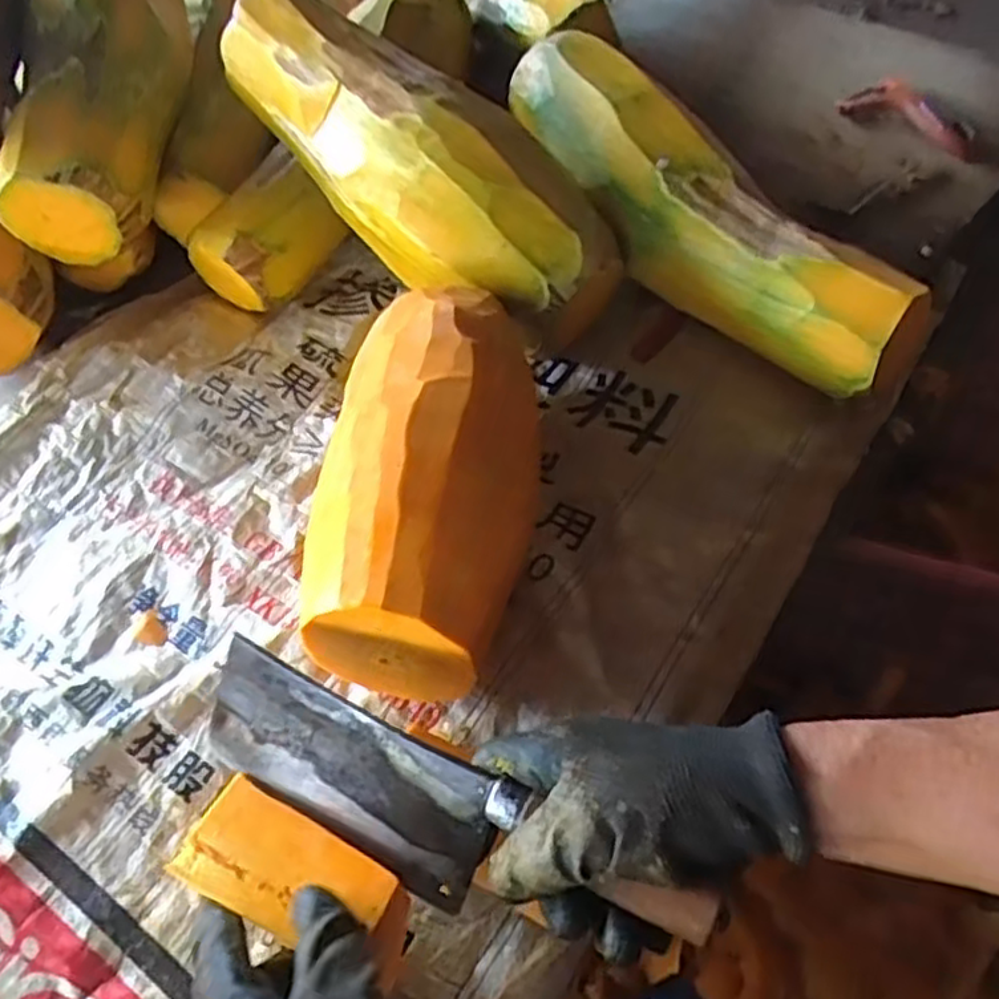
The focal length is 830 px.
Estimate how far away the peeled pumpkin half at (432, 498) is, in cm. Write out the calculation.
Edges: (485, 297), (372, 691)
Real size ≈ 23.8 cm
Size in the image = sqrt((485 - 372)^2 + (691 - 297)^2) = 410 px
Depth = focal length * real size / size in the image = 830 * 23.8 / 410 = 48.2 cm
